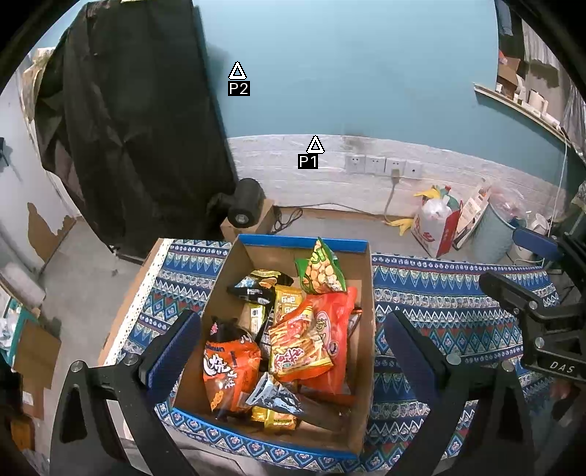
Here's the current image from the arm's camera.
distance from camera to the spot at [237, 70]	64.5 centimeters
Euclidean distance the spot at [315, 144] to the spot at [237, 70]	44.4 centimeters
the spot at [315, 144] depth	84.8 centimeters
